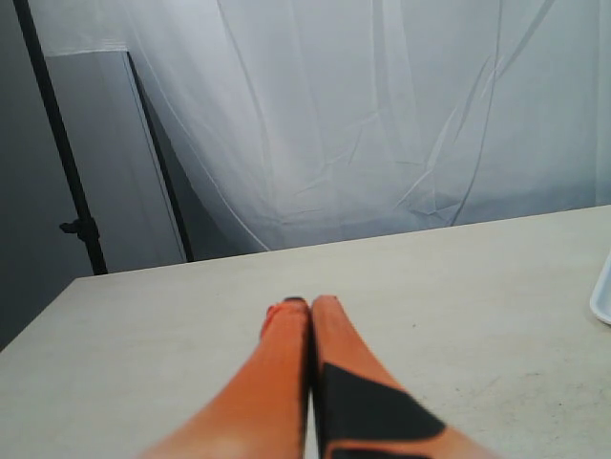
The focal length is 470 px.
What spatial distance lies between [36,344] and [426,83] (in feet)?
2.026

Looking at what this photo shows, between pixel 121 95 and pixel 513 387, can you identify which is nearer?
pixel 513 387

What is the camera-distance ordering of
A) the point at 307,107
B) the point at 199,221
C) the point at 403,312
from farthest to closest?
the point at 199,221
the point at 307,107
the point at 403,312

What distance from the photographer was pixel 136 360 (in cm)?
52.7

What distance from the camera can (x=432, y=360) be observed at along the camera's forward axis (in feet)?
1.489

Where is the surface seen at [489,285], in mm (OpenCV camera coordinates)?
(215, 89, 549)

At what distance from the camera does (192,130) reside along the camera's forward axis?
736mm

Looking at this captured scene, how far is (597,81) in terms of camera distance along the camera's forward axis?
26.11 inches

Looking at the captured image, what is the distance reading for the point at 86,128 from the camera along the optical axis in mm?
800

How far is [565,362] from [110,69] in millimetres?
694

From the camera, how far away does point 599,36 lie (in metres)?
0.633

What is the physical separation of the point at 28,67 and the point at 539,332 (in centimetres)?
73.8

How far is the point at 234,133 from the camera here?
725mm

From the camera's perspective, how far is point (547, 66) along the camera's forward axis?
65.5 cm

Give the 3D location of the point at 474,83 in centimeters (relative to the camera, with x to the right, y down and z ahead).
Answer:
(24.1, -17.6, 67.1)

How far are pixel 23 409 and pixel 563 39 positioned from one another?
77.9 cm

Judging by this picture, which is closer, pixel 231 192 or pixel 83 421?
pixel 83 421

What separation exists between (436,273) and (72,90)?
24.61 inches

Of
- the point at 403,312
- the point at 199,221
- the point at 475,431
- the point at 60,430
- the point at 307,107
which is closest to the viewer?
the point at 475,431

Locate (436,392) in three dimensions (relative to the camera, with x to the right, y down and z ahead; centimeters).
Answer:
(11.7, 16.2, 41.8)

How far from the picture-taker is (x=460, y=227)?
69.9 cm

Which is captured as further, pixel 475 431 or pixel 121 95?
pixel 121 95

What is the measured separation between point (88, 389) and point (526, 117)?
2.181ft
